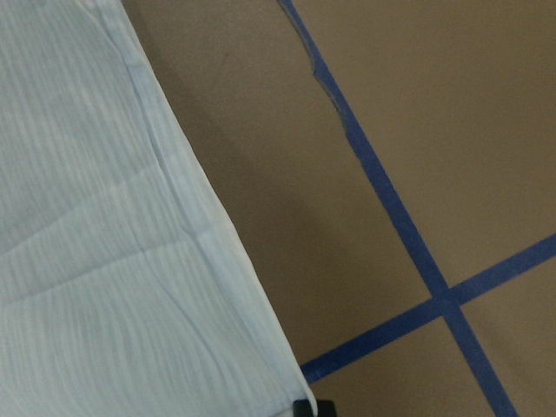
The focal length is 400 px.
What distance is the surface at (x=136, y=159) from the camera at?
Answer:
206 millimeters
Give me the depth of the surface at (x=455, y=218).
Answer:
215 millimeters
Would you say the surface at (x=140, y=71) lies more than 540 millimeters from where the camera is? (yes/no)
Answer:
No
